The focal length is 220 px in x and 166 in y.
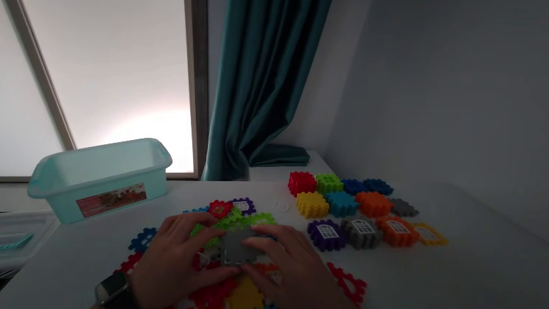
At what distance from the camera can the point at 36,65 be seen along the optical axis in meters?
0.77

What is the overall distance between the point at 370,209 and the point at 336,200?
70 mm

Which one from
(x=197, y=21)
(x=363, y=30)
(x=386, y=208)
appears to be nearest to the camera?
(x=386, y=208)

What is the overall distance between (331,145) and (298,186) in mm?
791

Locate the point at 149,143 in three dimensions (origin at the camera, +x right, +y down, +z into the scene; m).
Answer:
(-0.317, -0.032, 0.529)

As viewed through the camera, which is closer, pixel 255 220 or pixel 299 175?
pixel 255 220

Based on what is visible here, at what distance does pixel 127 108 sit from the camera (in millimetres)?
1191

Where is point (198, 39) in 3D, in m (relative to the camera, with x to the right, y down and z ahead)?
(-0.312, -0.635, 0.786)

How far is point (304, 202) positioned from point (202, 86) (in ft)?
2.65

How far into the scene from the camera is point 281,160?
3.866 feet

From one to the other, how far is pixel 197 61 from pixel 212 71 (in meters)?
0.09

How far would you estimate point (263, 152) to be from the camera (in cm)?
121.3

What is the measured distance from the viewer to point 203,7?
2.294ft

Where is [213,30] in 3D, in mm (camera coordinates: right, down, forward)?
(-243, -676, 773)

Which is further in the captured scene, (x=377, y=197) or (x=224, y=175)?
(x=224, y=175)

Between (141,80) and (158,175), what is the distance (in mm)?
944

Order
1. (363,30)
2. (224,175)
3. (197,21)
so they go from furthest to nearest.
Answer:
(224,175) > (363,30) > (197,21)

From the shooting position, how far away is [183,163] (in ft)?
5.00

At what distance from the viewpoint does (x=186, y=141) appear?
1347mm

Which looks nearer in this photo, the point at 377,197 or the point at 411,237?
the point at 411,237

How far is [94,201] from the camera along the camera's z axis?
412mm

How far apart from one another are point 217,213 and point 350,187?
1.094 feet

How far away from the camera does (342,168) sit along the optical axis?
4.160ft
